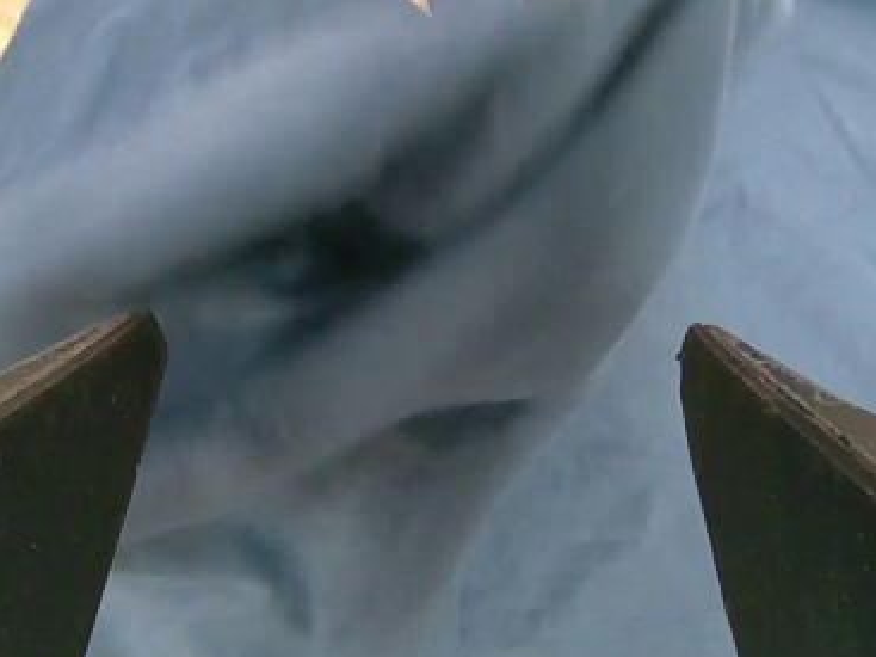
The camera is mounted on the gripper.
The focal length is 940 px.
How far back from the lens is the garment located at x=404, y=646? Use m. Leave out the unit.

0.276

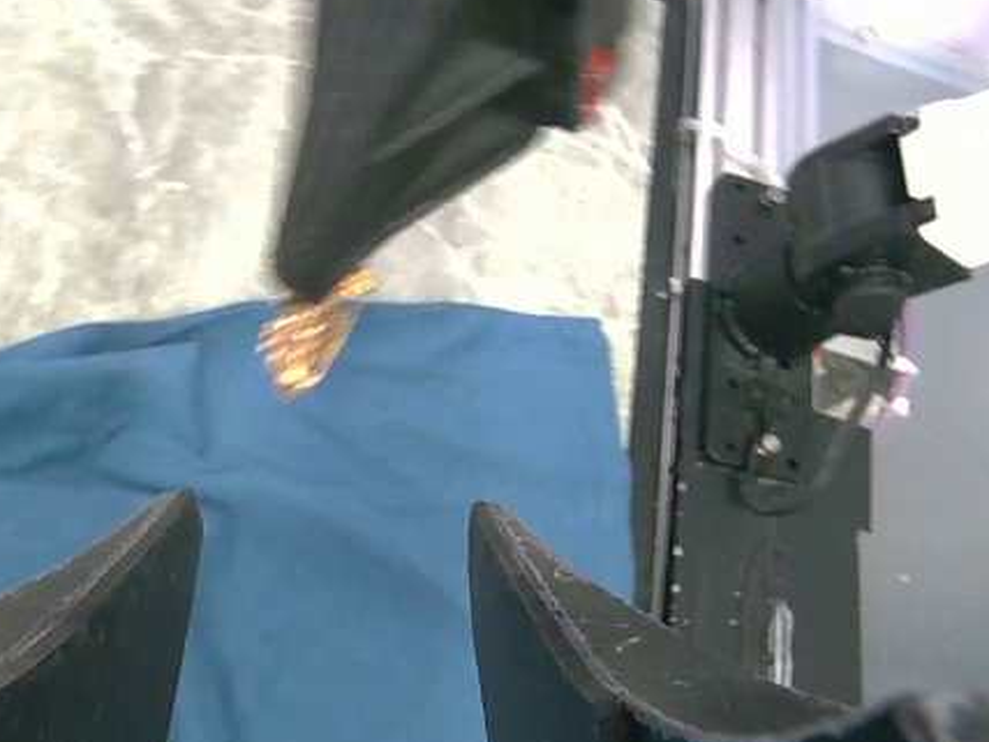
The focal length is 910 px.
How far back from the lens is the small gold-coloured metal brooch? Use m. Leave out the unit.

0.225

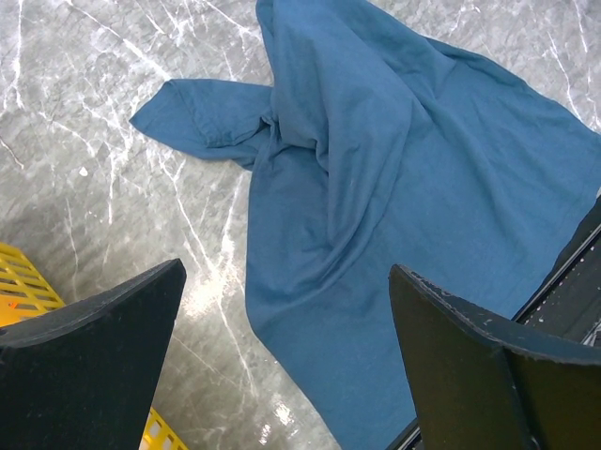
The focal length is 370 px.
How far back from the lens is the garment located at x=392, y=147? Use m. Leave out the unit.

0.374

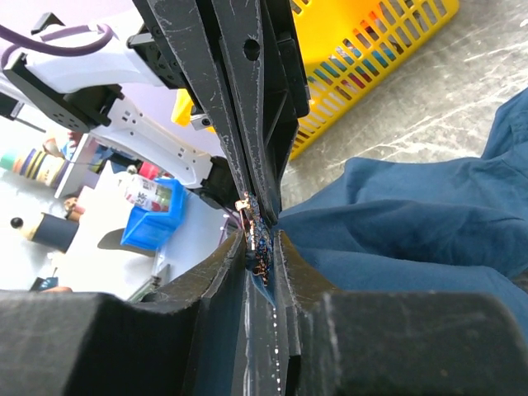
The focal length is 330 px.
How far back from the lens is the garment located at x=440, y=226? Use m. Leave out the unit.

0.257

